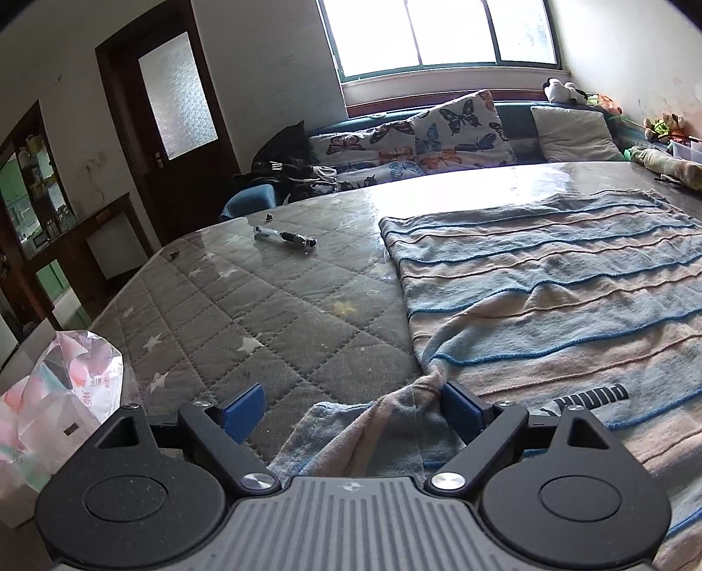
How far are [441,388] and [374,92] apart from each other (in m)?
2.605

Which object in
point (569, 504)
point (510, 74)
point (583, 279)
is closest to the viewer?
point (569, 504)

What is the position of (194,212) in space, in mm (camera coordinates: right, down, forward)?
(-1216, -728, 2190)

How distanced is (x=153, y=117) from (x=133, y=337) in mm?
2533

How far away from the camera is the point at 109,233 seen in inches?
81.42

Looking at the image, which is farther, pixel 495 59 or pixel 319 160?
pixel 495 59

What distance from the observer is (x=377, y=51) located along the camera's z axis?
6.692 ft

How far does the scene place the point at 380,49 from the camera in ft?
6.659

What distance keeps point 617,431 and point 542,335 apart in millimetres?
82

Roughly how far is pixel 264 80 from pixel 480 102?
4.267 ft

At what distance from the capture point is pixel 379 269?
0.943ft

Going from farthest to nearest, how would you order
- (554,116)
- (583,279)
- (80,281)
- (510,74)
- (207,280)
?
(80,281)
(510,74)
(554,116)
(207,280)
(583,279)

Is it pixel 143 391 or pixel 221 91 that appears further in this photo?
pixel 221 91

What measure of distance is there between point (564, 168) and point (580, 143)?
1648 millimetres

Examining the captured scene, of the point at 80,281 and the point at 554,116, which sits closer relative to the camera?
the point at 554,116

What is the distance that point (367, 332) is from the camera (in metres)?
0.222

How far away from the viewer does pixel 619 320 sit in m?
0.167

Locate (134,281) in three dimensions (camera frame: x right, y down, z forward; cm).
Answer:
(-35.5, -4.4, 44.1)

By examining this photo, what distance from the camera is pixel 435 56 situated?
80.32 inches

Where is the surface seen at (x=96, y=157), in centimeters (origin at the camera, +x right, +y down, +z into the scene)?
(-199.2, -117.3, 172.1)

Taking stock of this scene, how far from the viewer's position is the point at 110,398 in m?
0.195

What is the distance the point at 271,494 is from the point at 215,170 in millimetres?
2403

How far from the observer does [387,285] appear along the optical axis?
265 mm
